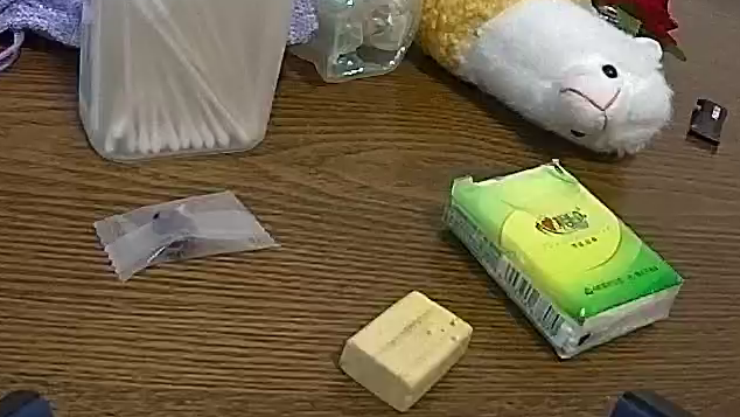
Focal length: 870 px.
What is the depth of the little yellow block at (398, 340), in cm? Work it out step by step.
Real size ≈ 2.3 cm
Edges: (376, 318), (439, 381)
Size in the image = sqrt((439 - 376)^2 + (381 - 318)^2) = 89 px
Depth = focal length * real size / size in the image = 870 * 2.3 / 89 = 22.5 cm
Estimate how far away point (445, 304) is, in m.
0.255
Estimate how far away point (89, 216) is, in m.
0.253
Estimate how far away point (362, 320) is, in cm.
24.2
